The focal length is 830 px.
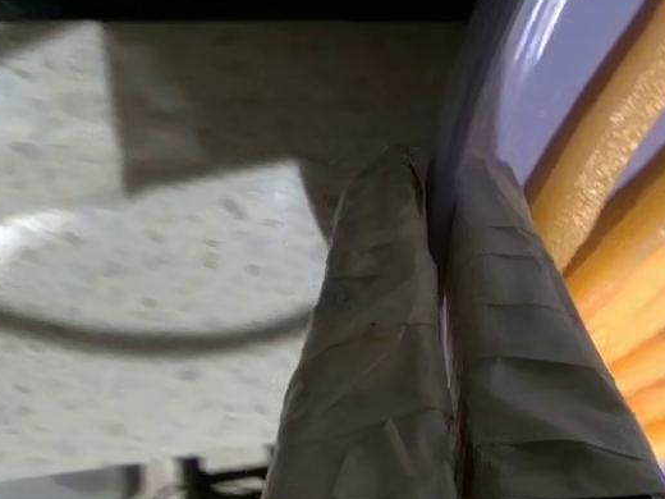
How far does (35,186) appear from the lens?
0.500 feet

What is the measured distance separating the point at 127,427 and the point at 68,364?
0.021 meters

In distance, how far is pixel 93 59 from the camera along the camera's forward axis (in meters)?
0.144

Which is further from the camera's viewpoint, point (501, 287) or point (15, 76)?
point (15, 76)

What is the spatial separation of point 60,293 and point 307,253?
4.9 cm

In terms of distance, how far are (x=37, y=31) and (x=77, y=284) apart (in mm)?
50

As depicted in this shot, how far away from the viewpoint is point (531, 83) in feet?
0.470

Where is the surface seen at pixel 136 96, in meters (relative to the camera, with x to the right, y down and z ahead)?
(-0.035, -0.027, 0.149)

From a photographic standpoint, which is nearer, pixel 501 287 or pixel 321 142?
pixel 501 287

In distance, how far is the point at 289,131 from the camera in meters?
0.160

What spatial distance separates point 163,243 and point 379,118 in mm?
49

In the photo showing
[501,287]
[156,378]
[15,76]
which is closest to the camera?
[501,287]

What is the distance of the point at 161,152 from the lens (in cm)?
15.6

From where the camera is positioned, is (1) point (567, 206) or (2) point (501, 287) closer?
(2) point (501, 287)

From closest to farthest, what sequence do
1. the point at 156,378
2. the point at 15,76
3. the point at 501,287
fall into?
the point at 501,287 → the point at 15,76 → the point at 156,378

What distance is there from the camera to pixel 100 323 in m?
0.170

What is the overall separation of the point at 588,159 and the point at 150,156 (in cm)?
8.1

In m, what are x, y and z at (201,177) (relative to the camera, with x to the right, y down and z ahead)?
(-0.025, -0.014, 0.160)

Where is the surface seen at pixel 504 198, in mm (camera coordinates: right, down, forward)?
(25, -7, 121)

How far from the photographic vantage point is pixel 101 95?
147 millimetres

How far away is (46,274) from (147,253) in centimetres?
1.9

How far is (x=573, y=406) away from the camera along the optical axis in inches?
3.42

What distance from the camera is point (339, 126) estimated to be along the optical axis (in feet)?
0.530
